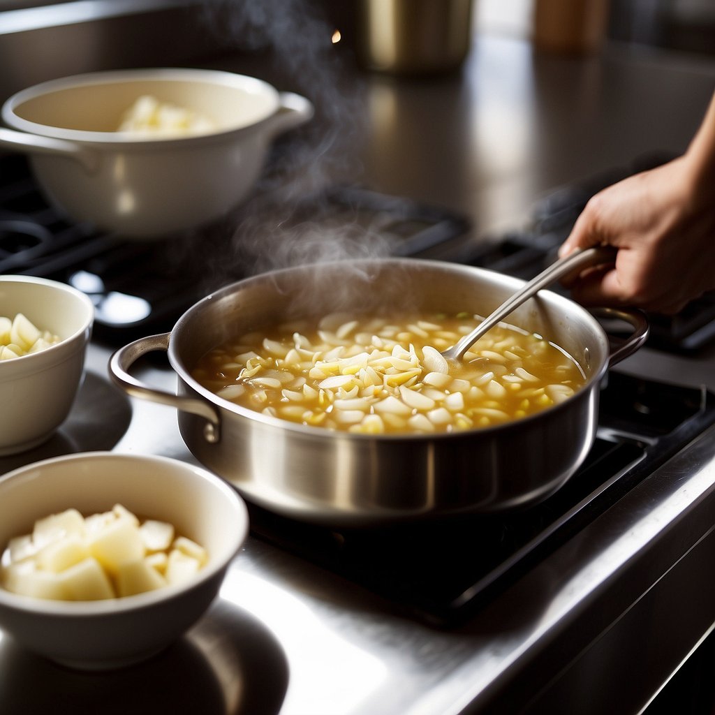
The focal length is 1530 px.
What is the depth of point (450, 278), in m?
1.056
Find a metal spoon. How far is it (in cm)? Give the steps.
Pixel: (532, 290)
Edges: (442, 353), (609, 246)
Apparent span = sqrt((609 - 442)^2 + (353 - 246)^2) = 198 px
Physical span: about 13.0 cm
Depth = focal length * physical span / apparent span = 1530 * 13.0 / 198 = 100.5 cm
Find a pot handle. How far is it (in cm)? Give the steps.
Pixel: (158, 395)
Edges: (119, 350), (218, 433)
Apparent span = sqrt((218 - 119)^2 + (433 - 350)^2) = 129 px
Physical span: about 7.4 cm
Depth = focal length * physical span / apparent span = 1530 * 7.4 / 129 = 87.8 cm
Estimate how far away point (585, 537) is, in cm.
90.1
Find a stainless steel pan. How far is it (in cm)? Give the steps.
Pixel: (380, 460)
Edges: (114, 379), (594, 409)
Apparent span = sqrt((594 - 114)^2 + (409 - 379)^2) = 481 px
Physical span: about 27.0 cm
Depth = focal length * physical span / apparent span = 1530 * 27.0 / 481 = 85.9 cm
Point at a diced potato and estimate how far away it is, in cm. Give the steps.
Pixel: (116, 544)
Edges: (91, 554), (140, 535)
Apparent span = sqrt((140 - 91)^2 + (554 - 535)^2) = 53 px
Physical span: about 2.7 cm
Depth = focal length * physical span / apparent span = 1530 * 2.7 / 53 = 77.9 cm
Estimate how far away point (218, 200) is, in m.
1.274
